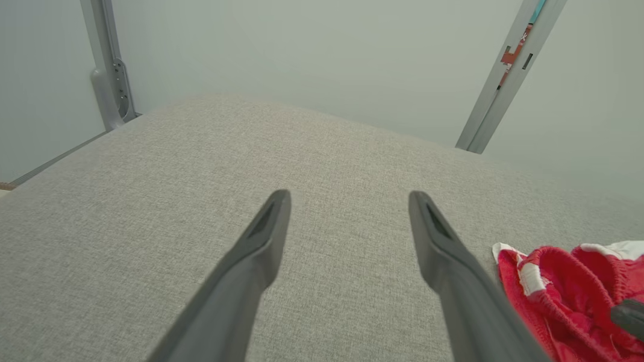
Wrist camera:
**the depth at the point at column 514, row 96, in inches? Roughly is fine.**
26 inches

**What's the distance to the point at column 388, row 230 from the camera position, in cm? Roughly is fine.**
27 centimeters

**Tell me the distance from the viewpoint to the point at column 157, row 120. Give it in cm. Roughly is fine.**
39 centimeters

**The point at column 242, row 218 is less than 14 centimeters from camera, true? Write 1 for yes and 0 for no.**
0

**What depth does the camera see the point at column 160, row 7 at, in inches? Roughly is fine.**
29 inches

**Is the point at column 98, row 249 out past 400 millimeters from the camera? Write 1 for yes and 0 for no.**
0

